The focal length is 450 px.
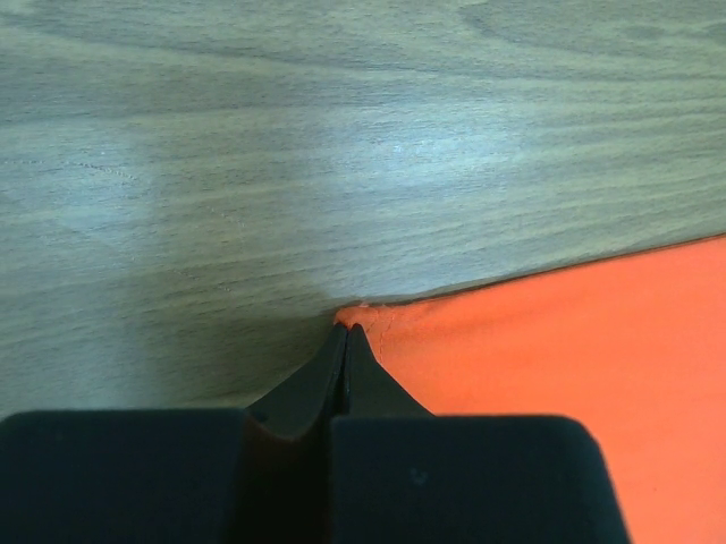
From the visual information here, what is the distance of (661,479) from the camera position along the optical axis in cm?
23.3

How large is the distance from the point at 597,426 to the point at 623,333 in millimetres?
46

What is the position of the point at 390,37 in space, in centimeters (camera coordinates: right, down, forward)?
(0.7, -7.3, 13.5)

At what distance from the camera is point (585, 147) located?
6.71 inches

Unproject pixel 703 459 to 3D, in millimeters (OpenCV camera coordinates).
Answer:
(186, 100, 242)

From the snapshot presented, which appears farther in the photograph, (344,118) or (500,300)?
(500,300)

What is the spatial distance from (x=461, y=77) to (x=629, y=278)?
0.12 m

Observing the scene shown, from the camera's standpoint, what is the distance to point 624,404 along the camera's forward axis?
20.8cm

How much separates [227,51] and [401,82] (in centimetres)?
5.2

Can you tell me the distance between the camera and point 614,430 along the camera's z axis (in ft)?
0.69

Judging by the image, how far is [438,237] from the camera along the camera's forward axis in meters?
0.16

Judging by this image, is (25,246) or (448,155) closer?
(25,246)

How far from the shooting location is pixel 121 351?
13.0 cm

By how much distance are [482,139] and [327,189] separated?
58 mm

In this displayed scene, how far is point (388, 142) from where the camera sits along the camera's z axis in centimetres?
14.3

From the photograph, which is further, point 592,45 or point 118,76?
point 592,45

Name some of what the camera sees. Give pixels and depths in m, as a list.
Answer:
- cloth (567, 340): 0.185 m

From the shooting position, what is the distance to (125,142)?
117 millimetres
